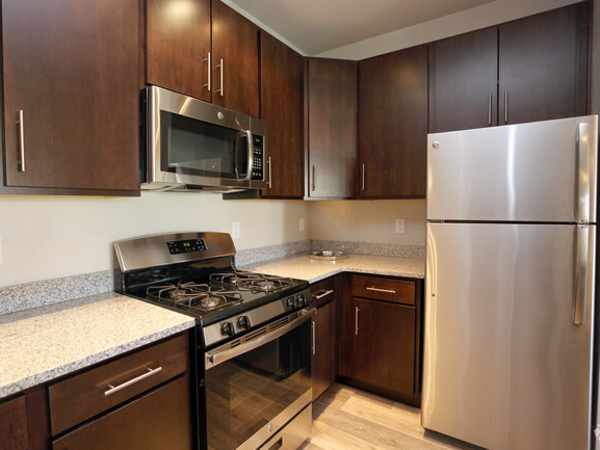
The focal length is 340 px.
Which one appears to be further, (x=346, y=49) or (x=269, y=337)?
(x=346, y=49)

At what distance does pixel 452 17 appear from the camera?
246 cm

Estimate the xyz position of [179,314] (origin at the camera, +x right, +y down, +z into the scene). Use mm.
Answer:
(-454, 336, 1274)

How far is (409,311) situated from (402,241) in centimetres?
72

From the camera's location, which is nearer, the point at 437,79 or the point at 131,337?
the point at 131,337

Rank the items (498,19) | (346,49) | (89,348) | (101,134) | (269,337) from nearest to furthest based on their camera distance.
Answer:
(89,348), (101,134), (269,337), (498,19), (346,49)

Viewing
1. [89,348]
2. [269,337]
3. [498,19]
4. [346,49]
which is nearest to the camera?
[89,348]

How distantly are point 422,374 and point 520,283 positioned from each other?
757 mm

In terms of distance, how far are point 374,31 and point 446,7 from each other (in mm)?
509

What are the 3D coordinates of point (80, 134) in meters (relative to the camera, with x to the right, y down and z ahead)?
(-0.78, -0.32, 1.19)

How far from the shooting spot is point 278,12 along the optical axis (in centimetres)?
234

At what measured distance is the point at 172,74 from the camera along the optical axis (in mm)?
1499

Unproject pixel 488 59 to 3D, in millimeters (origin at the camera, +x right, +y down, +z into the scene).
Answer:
(1110, -978, 2087)

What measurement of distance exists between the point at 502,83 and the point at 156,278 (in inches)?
87.2

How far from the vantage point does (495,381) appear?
5.66 ft

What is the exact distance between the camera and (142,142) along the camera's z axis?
140cm

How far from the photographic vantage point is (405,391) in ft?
7.08

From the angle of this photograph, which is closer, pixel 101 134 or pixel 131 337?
pixel 131 337

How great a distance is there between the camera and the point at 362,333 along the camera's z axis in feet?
7.42

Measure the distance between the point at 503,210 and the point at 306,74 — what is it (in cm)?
154

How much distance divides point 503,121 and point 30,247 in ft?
8.11

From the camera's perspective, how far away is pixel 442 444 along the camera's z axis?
1.90 m

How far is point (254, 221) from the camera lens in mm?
2489
